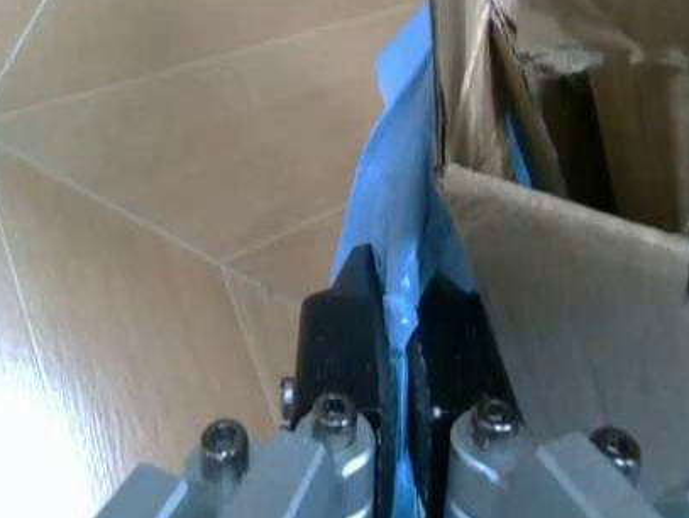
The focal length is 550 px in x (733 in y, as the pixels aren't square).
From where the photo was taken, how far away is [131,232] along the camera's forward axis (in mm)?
420

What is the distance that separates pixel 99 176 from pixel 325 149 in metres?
0.19

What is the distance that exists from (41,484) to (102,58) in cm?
25.6

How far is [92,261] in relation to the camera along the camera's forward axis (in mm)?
403

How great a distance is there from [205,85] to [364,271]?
39.9 centimetres

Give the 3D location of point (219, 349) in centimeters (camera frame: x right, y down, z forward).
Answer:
(-9.6, 5.2, 41.7)

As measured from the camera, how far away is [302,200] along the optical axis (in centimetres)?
48.0

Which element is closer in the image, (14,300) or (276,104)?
(14,300)

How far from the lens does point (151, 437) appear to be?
38.3 centimetres

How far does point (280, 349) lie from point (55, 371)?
0.16 m

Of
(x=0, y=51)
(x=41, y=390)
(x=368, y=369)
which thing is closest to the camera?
(x=368, y=369)

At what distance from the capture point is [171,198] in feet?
1.44

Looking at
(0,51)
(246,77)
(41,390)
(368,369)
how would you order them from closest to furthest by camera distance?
(368,369)
(41,390)
(0,51)
(246,77)

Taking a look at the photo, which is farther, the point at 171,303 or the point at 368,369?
the point at 171,303

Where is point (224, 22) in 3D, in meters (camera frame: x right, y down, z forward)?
(-0.110, -0.162, 0.506)

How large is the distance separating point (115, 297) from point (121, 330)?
0.066 feet

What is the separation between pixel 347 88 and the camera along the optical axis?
53.3cm

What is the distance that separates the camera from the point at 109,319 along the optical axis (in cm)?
39.6

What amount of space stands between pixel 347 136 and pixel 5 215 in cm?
28.4

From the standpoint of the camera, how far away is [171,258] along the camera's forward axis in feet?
1.39

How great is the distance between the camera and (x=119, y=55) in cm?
46.0

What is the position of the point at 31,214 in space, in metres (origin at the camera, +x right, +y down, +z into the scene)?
(-0.229, -0.024, 0.398)

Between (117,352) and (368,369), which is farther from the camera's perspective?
(117,352)
